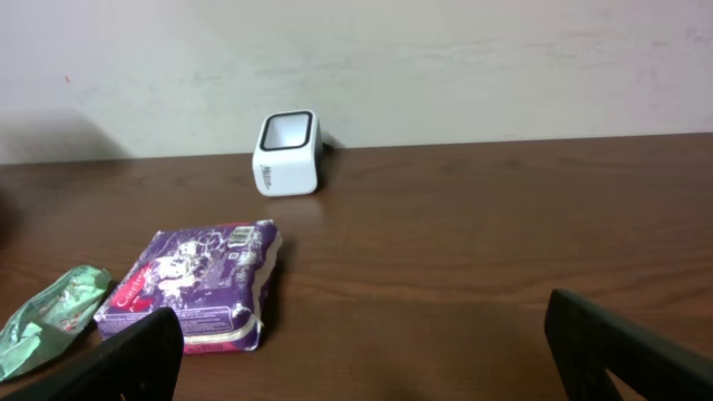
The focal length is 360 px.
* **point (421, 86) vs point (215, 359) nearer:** Point (215, 359).
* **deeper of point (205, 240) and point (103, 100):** Point (103, 100).
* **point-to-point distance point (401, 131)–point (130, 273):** 44 centimetres.
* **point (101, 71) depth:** 65 centimetres.
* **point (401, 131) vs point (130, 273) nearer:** Point (130, 273).
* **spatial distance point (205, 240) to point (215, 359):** 11 centimetres.
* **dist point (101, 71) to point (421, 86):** 57 centimetres.
